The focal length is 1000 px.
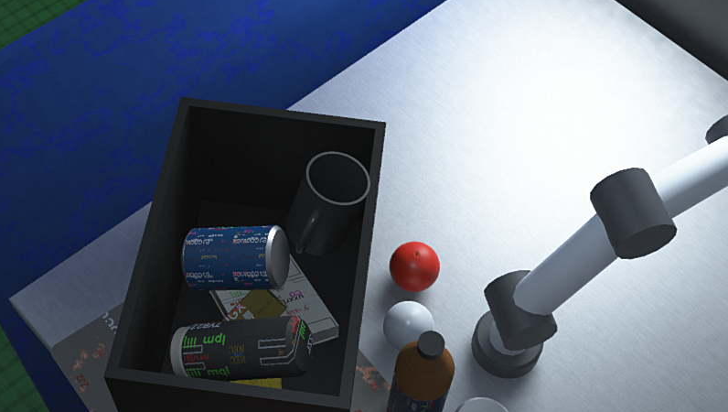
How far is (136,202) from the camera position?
5.236ft

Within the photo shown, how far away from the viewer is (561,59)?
1.613m

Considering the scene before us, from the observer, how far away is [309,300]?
1284 millimetres

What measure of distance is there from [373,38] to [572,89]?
0.400m

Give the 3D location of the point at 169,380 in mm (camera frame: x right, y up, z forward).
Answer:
(-204, -183, 1045)

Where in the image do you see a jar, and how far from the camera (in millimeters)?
(243, 349), 1108 millimeters

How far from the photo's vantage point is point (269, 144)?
4.239 feet

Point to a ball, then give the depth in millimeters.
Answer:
(406, 323), 1270 millimeters

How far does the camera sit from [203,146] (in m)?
1.314

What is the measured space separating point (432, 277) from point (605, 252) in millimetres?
289

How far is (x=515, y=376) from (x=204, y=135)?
51.1 centimetres

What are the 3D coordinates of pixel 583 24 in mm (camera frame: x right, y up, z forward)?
(365, 301, 1657)

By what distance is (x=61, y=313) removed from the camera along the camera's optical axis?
132.1 centimetres

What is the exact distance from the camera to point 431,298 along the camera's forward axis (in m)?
1.364

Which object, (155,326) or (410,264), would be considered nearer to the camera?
(155,326)

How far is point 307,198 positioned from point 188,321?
272mm

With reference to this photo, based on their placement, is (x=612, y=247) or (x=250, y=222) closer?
(x=612, y=247)

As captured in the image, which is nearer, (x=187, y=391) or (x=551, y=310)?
(x=187, y=391)

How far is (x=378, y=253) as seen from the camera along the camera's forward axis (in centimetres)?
139.8

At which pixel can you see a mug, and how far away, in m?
[322, 213], 1.180 m

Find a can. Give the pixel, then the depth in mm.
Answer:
(235, 258), 1129 mm
